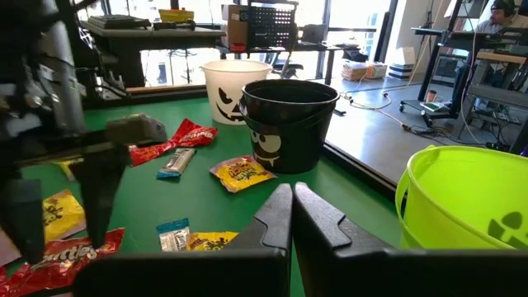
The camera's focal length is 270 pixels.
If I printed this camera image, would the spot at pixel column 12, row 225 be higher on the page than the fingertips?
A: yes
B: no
B
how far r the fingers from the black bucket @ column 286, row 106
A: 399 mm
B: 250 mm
B
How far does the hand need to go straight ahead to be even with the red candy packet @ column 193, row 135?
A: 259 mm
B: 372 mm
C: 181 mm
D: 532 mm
B
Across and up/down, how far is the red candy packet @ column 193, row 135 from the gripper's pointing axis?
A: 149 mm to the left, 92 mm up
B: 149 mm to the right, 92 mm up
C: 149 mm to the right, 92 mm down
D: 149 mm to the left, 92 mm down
D
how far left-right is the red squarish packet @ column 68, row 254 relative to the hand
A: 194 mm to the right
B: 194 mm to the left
B
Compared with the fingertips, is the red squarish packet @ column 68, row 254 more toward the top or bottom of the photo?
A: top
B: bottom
B
